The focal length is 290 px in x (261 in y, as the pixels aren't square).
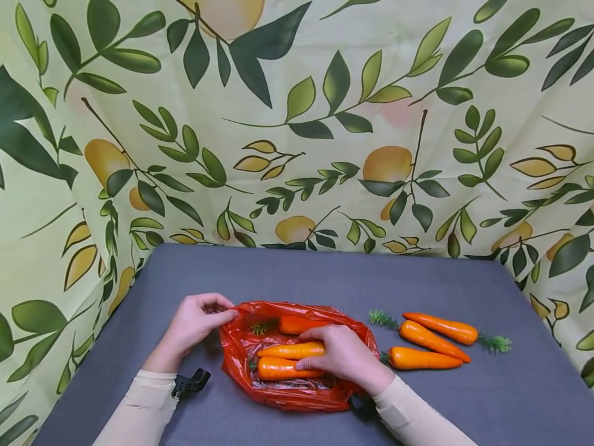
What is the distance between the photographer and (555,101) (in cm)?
52.3

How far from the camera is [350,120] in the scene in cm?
53.9

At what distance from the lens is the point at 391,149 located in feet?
1.890

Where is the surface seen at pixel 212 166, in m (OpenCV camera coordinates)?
(-0.183, -0.135, 0.617)

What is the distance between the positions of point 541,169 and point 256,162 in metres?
0.598

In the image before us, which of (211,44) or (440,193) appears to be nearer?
(211,44)

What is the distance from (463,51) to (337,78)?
0.624 ft

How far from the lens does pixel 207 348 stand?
60.4 cm

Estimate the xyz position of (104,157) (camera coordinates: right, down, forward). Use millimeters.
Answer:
(-396, -149, 588)

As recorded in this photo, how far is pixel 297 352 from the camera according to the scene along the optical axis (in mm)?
566

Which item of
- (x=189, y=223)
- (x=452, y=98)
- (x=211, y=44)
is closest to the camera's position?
(x=211, y=44)

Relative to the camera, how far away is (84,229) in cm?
40.0

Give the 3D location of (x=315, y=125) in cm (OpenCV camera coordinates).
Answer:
(3.6, -20.6, 54.8)

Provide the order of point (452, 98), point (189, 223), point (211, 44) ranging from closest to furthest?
point (211, 44) → point (452, 98) → point (189, 223)

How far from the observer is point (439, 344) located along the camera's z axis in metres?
0.598

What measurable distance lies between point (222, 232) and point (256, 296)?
0.220 metres

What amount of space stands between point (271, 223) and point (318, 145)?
273 mm

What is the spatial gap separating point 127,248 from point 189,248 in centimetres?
22.5

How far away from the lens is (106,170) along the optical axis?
1.955ft

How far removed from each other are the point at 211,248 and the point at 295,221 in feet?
0.895

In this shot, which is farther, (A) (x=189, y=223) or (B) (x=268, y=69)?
(A) (x=189, y=223)

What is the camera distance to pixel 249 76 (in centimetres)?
47.4

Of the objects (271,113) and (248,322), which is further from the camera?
(248,322)
